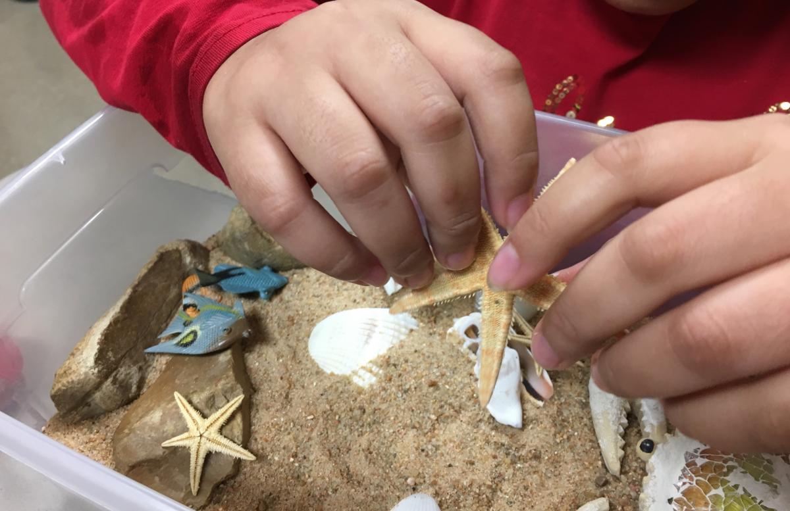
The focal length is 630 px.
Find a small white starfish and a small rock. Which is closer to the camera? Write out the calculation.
Small white starfish: pixel (205, 437), depth ≈ 19.1 cm
Small rock: pixel (124, 337), depth ≈ 21.7 cm
Compare the depths: 19.1 < 21.7
Closer to the camera: small white starfish
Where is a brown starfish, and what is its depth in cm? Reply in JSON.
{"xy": [489, 301], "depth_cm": 16.3}
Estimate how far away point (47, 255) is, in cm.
22.2
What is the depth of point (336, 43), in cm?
13.6
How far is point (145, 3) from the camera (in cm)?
18.3
